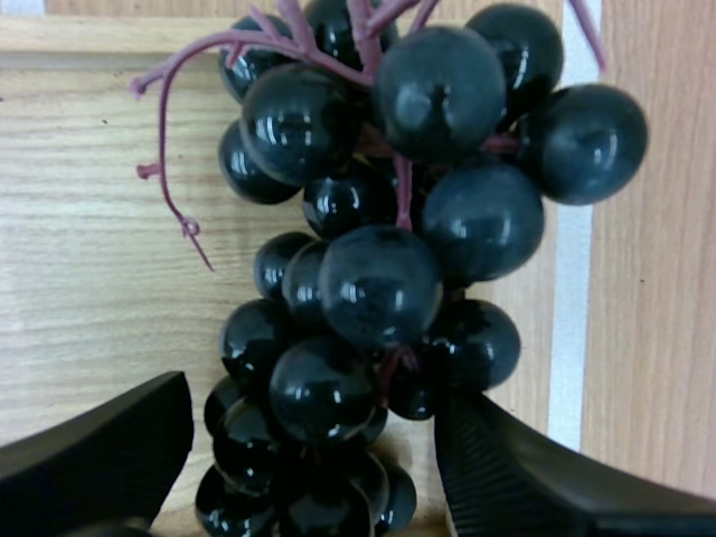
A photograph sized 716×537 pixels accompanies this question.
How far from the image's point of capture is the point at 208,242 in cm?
12.6

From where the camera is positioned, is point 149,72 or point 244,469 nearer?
point 244,469

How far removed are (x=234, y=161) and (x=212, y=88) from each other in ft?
0.13

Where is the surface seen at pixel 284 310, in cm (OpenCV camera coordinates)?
(-1.8, 0.9, 10.1)

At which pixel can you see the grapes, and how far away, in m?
[380, 280], 0.072 m

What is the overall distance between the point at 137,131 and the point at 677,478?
0.704 feet

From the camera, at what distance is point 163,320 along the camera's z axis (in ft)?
0.42

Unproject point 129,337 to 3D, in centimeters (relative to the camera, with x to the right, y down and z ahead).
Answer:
(-7.0, 1.9, 12.9)

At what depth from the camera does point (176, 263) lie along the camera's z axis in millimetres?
126

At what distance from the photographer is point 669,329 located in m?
0.15

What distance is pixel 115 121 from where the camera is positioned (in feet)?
0.39

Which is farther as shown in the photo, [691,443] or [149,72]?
[691,443]

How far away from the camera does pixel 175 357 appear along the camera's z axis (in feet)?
0.43

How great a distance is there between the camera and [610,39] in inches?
5.13

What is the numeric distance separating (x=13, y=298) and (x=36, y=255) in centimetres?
1.5

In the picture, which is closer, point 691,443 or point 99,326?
point 99,326

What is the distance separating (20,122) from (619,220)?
0.18 m

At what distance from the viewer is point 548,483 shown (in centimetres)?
6.0
